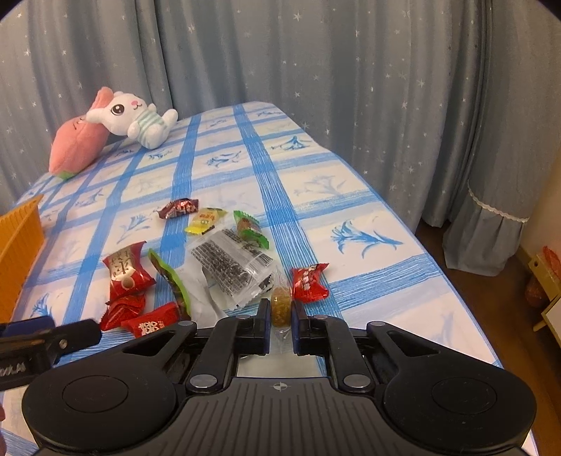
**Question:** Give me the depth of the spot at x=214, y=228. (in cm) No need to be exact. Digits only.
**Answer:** 27

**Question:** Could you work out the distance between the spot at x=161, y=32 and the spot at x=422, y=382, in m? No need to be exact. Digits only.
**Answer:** 0.86

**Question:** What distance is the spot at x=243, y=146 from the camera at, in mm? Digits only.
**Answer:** 414

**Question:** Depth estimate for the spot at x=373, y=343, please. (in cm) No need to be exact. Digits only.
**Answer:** 8

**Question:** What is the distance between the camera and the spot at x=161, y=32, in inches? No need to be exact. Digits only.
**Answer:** 20

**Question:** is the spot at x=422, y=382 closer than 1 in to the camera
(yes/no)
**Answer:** No.

